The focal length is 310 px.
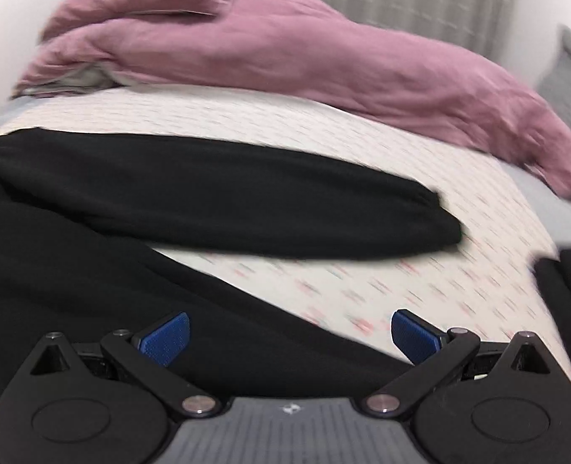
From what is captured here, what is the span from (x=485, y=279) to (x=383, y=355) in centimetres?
18.8

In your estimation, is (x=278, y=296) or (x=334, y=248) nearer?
(x=278, y=296)

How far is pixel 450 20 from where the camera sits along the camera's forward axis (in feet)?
5.410

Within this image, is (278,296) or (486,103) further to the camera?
(486,103)

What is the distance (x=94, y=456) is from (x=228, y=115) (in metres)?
0.579

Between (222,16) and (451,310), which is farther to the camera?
(222,16)

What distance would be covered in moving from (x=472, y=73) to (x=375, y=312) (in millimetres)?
662

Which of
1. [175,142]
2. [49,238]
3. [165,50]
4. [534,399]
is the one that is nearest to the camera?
[534,399]

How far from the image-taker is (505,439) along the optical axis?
37 mm

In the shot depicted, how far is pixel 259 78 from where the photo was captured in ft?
1.920

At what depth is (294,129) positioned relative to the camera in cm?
52.3

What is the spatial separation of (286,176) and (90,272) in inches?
9.01

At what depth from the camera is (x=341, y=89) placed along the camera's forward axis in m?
0.588

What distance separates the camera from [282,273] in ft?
0.868

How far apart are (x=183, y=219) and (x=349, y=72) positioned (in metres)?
0.481

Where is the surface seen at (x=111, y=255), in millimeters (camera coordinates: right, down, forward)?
(-154, 20, 244)

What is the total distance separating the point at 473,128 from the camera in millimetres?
589

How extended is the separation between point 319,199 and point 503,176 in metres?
0.462

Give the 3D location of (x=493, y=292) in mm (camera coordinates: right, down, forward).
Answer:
(220, 63, 272)

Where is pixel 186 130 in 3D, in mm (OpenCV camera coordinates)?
(-162, -166, 472)

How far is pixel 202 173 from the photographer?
0.335 meters

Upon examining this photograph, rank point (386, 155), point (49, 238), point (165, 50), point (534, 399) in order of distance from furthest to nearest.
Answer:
1. point (165, 50)
2. point (386, 155)
3. point (49, 238)
4. point (534, 399)

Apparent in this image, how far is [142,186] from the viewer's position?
12.40 inches
